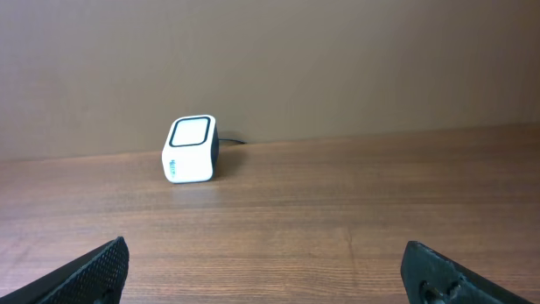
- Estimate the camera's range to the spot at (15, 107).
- About 63.5 cm
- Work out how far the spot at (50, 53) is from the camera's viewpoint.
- About 57.2 cm
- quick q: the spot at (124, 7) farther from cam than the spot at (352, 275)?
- Yes
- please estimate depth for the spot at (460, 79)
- About 54.5 cm
